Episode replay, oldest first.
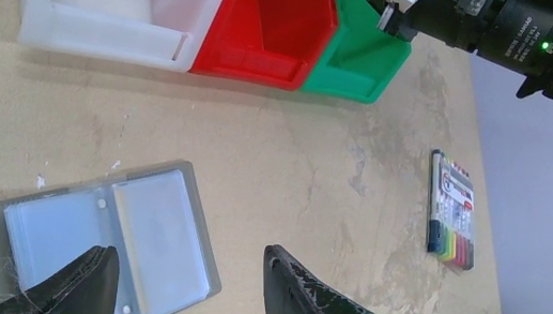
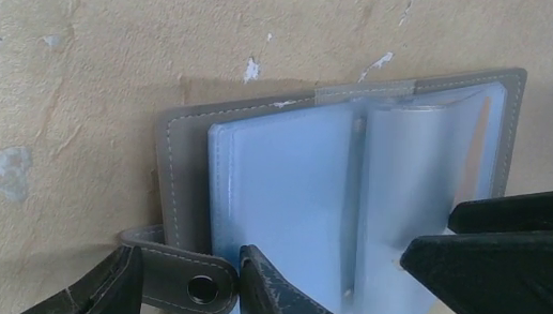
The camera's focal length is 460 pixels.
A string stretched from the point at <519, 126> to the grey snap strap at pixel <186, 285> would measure 0.169 meters.
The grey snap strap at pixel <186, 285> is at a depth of 0.139 meters.
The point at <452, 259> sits 0.154 meters from the camera.
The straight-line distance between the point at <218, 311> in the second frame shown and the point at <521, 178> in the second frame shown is 0.167 meters.
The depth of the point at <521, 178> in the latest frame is 0.234 meters.
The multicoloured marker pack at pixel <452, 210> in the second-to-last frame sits 0.648 meters from the camera.
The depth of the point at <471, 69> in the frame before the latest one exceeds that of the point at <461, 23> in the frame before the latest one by 0.445 meters.
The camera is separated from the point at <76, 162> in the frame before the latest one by 0.287 meters.
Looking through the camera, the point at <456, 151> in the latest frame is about 0.186 meters away.
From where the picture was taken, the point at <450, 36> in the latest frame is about 0.193 meters away.
